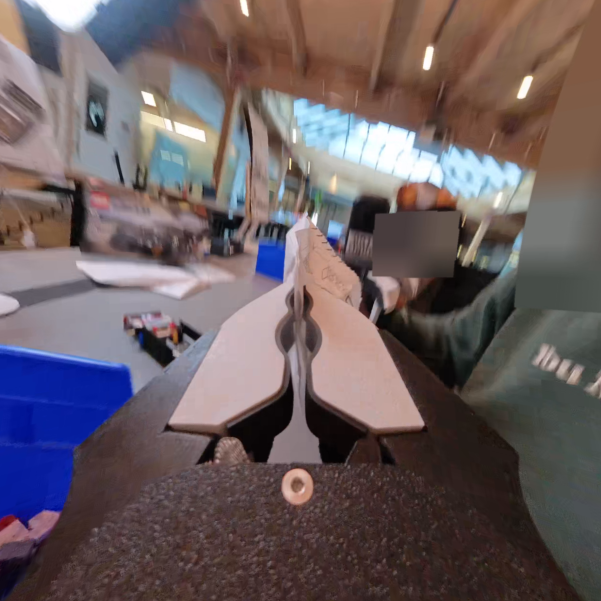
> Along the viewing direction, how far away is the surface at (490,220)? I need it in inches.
190.5 inches
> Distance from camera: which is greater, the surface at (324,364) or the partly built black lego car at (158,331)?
the partly built black lego car at (158,331)
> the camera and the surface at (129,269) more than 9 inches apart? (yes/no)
yes
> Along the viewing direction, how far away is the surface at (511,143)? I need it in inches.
174.4 inches
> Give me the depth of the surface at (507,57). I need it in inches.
126.3 inches
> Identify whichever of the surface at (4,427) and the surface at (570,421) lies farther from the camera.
the surface at (570,421)
